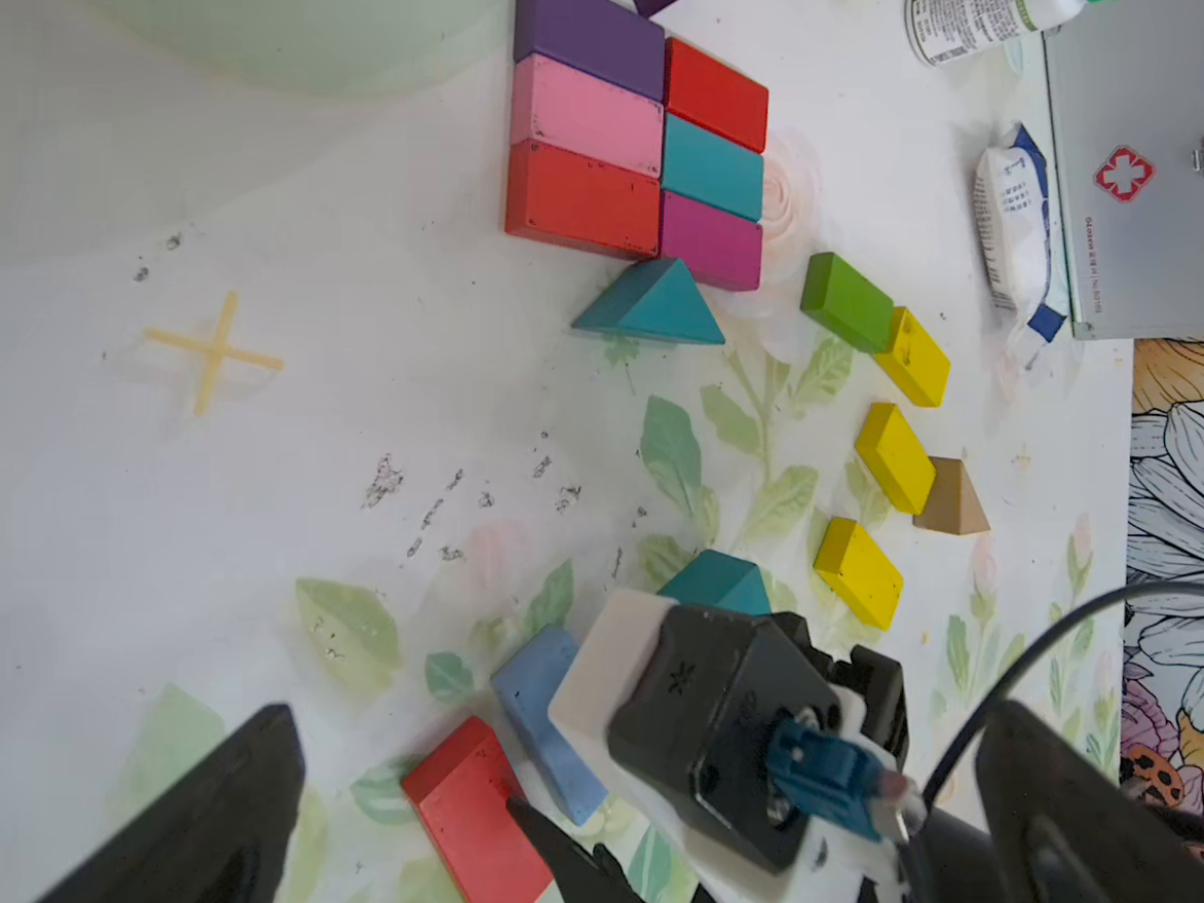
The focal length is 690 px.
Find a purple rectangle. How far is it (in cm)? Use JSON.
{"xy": [570, 26], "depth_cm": 25.2}
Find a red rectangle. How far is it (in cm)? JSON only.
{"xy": [577, 201], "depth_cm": 25.2}
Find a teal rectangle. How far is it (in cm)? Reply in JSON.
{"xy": [714, 172], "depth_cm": 29.8}
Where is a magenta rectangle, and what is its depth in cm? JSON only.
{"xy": [714, 239], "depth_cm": 29.7}
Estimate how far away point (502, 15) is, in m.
0.250
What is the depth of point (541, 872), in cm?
23.8
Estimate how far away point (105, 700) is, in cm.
17.5
